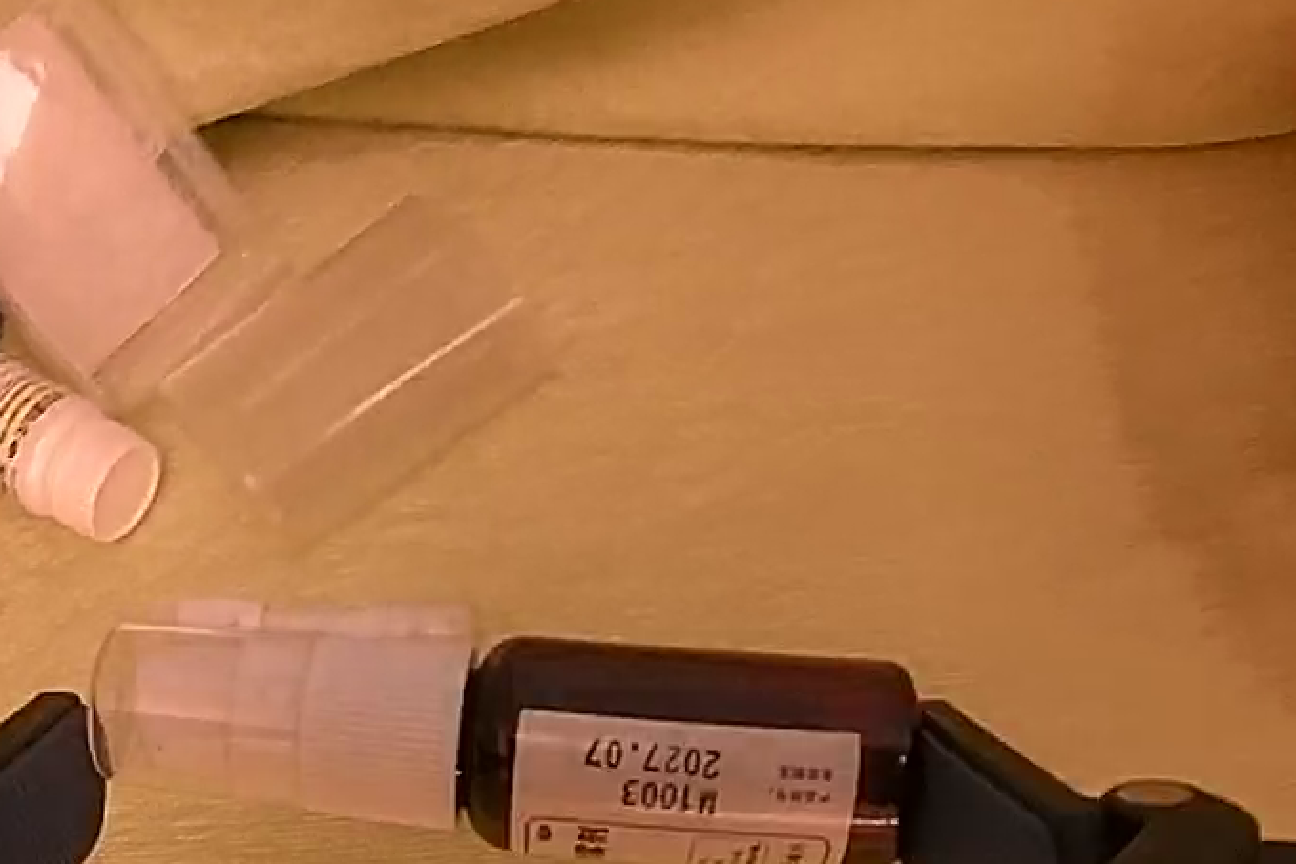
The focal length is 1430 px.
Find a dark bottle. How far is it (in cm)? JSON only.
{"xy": [569, 750], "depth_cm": 13.4}
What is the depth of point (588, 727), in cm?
13.4
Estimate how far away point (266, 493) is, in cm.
30.2
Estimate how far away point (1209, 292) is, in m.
0.332
